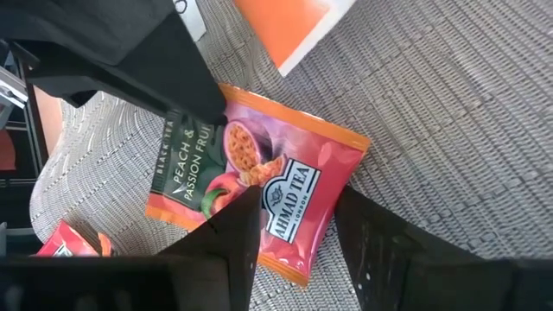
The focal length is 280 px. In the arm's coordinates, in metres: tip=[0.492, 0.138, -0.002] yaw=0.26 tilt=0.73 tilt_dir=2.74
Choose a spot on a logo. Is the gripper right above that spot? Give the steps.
Logo: pixel (289, 203)
Going straight down, the gripper lands at: (302, 204)
Gap right in the image ≈ -0.001 m
Gap up in the image ≈ 0.001 m
Image right, in the arm's axes = (cos(yaw), sin(yaw)) = (cos(0.26), sin(0.26)) = (0.966, 0.257)
Image up, in the arm's axes = (-sin(yaw), cos(yaw)) = (-0.257, 0.966)
Move = gap right × image right + gap up × image up = -0.001 × (0.966, 0.257) + 0.001 × (-0.257, 0.966) = (-0.001, 0.001) m
Target = tip + move = (0.492, 0.138) + (-0.001, 0.001) = (0.491, 0.139) m
Distance to move = √((-0.001)² + 0.001²) = 0.001 m
Lined up (within 0.02 m)? 0.001 < 0.02, so yes
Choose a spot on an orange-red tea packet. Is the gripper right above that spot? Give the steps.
Orange-red tea packet: pixel (298, 155)
Going straight down, the gripper lands at: (302, 204)
Gap right in the image ≈ 0.003 m
Gap up in the image ≈ 0.018 m
Image right, in the arm's axes = (cos(yaw), sin(yaw)) = (cos(0.26), sin(0.26)) = (0.966, 0.257)
Image up, in the arm's axes = (-sin(yaw), cos(yaw)) = (-0.257, 0.966)
Move = gap right × image right + gap up × image up = 0.003 × (0.966, 0.257) + 0.018 × (-0.257, 0.966) = (-0.002, 0.018) m
Target = tip + move = (0.492, 0.138) + (-0.002, 0.018) = (0.490, 0.156) m
Distance to move = √((-0.002)² + 0.018²) = 0.018 m
Lined up (within 0.02 m)? 0.018 < 0.02, so yes
